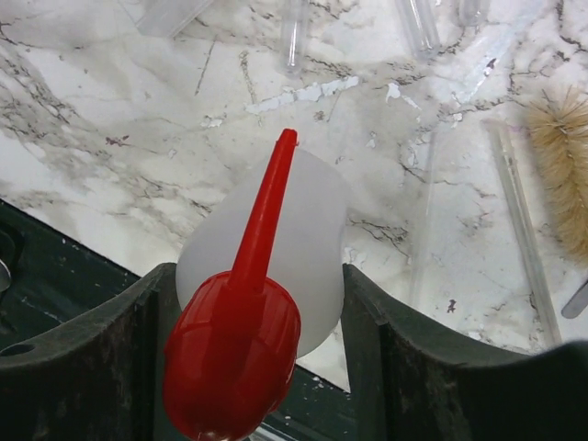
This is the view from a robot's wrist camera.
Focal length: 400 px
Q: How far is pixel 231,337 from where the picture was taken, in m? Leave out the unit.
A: 0.092
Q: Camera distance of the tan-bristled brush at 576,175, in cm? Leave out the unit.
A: 20.4
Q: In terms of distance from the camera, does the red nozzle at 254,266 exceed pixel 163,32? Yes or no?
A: No.
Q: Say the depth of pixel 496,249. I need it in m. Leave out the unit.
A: 0.228
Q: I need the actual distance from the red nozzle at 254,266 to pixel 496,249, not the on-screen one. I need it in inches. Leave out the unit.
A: 6.9
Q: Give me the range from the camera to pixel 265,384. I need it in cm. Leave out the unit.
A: 9.3
